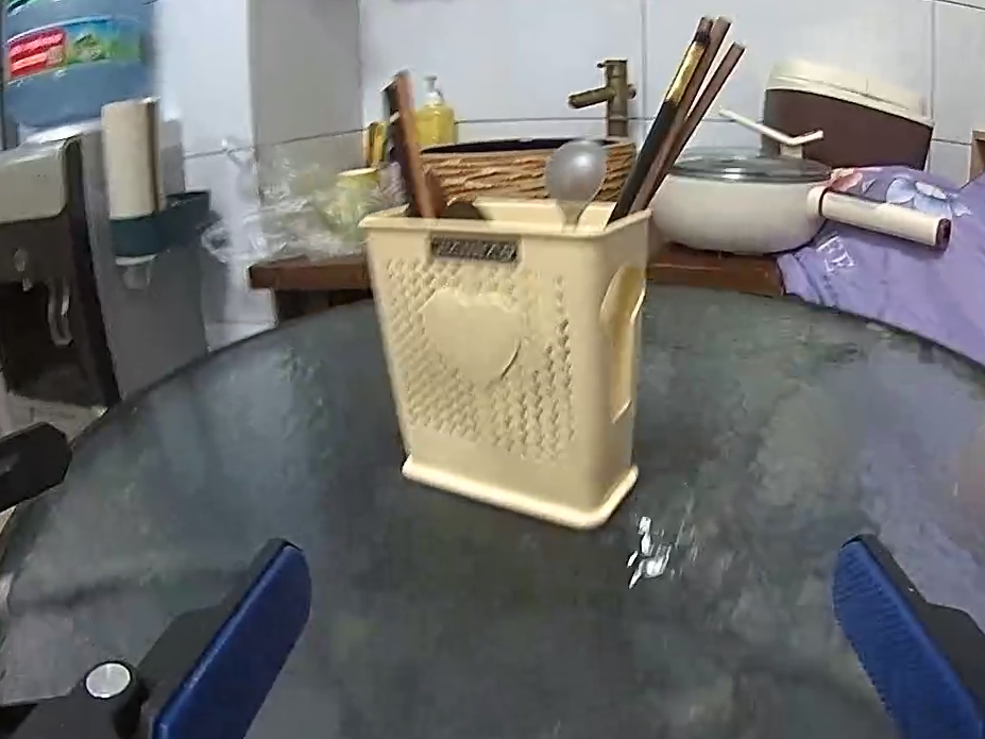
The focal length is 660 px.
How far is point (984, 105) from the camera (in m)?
1.09
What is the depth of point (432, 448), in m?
0.37
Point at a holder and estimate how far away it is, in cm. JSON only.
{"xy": [506, 316], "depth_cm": 30.9}
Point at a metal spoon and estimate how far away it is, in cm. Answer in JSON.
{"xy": [577, 167], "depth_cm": 34.5}
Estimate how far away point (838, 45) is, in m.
1.11
